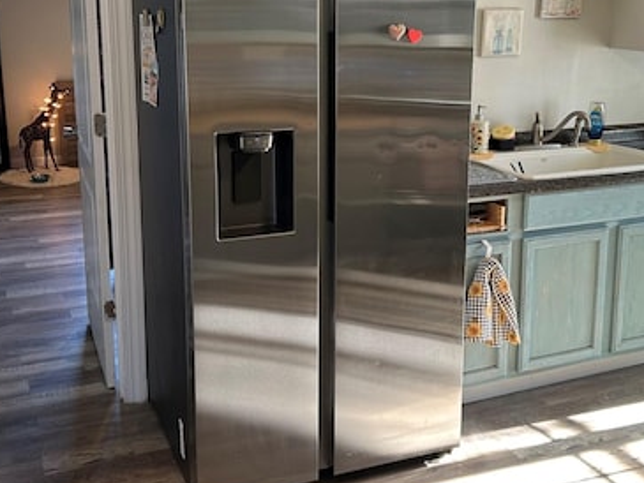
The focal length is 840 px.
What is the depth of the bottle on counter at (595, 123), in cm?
385.5
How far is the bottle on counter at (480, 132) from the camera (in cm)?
358.2
